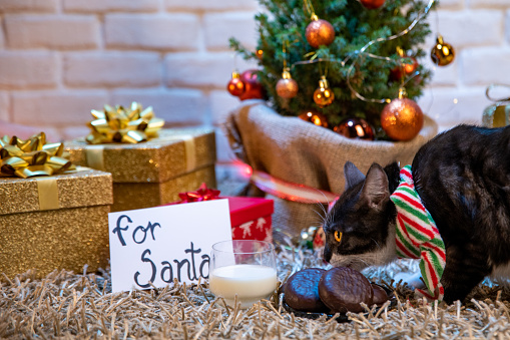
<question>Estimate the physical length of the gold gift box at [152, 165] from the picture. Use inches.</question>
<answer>8.5 inches</answer>
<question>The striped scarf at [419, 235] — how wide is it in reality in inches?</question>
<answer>2.1 inches</answer>
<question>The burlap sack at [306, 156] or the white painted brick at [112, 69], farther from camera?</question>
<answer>The white painted brick</answer>
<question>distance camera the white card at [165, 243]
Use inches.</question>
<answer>42.6 inches</answer>
